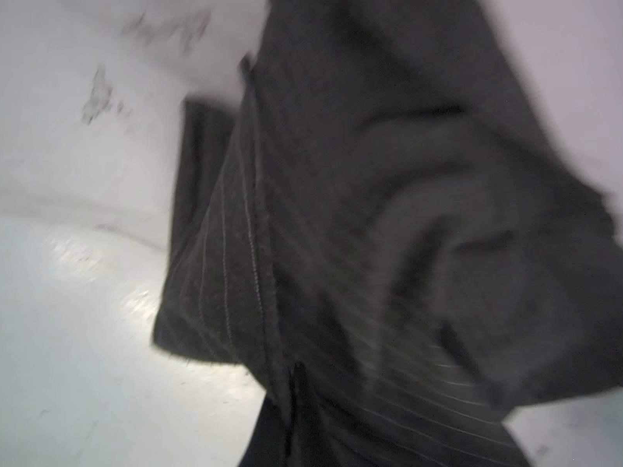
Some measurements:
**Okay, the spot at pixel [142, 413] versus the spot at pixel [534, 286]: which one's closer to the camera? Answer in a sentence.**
The spot at pixel [142, 413] is closest.

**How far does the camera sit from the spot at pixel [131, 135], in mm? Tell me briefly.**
Looks like 143 millimeters.

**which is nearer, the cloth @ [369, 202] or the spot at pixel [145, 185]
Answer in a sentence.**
The spot at pixel [145, 185] is closer.

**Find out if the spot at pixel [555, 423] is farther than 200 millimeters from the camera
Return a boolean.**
true

